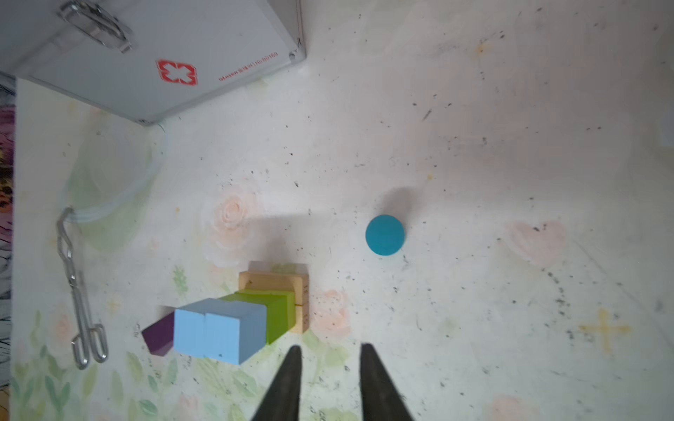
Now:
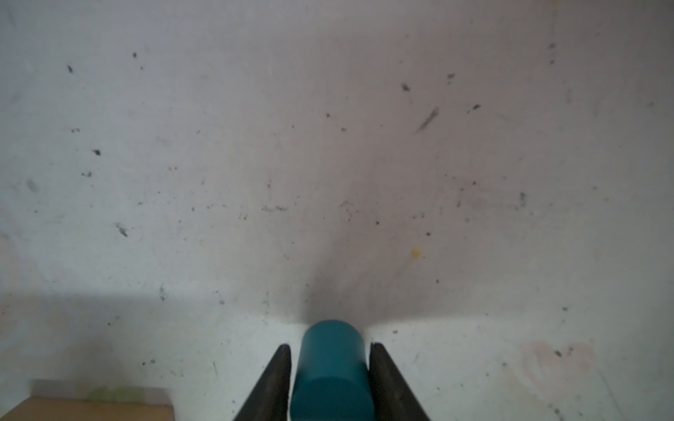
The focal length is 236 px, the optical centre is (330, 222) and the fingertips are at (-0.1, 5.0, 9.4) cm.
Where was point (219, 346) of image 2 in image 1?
[332, 237]
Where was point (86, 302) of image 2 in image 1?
[278, 219]
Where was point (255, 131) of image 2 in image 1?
[350, 134]
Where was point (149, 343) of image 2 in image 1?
[301, 238]
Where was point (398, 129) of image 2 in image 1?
[413, 121]
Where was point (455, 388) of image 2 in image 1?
[468, 258]
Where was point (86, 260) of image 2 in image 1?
[281, 199]
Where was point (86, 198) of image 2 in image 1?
[285, 173]
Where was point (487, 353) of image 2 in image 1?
[485, 232]
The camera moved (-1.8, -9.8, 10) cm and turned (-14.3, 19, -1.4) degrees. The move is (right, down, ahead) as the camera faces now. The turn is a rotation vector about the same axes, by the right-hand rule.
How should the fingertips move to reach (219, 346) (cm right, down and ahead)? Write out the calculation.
Match in image 1: (332, 237)
Lens distortion: small
Without the rotation = (332, 237) rotated by (14.3, -19, 1.4) degrees = (250, 175)
Shift in y = 175 - 346 = -171 px
Pixels from centre = 175 - 222 = -47 px
Depth = (focal length * move down - pixels from centre * move ahead) / shift = (236 * (-9.8) - (-47) * 10) / (-171) = (-2312.8 - (-470)) / (-171) = -1842.8 / (-171) = 10.8 cm
Right of the camera ~ -5.1 cm
Down from the camera ~ 5.2 cm
From the fingertips = (right, down, depth) - fingertips = (-5.1, 5.2, 10.8) - (-0.1, 5.0, 9.4) = (-5.0, 0.2, 1.4) cm
Would the fingertips close on that exact spot? maybe
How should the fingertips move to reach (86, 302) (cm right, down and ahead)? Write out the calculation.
Match in image 1: (278, 219)
Lens distortion: small
Without the rotation = (278, 219) rotated by (14.3, -19, 1.4) degrees = (182, 150)
Shift in y = 150 - 302 = -152 px
Pixels from centre = 150 - 222 = -72 px
Depth = (focal length * move down - pixels from centre * move ahead) / shift = (236 * (-9.8) - (-72) * 10) / (-152) = (-2312.8 - (-720)) / (-152) = -1592.8 / (-152) = 10.5 cm
Right of the camera ~ -10.9 cm
Down from the camera ~ 3.3 cm
From the fingertips = (right, down, depth) - fingertips = (-10.9, 3.3, 10.5) - (-0.1, 5.0, 9.4) = (-10.8, -1.7, 1.1) cm
Would the fingertips close on that exact spot? no
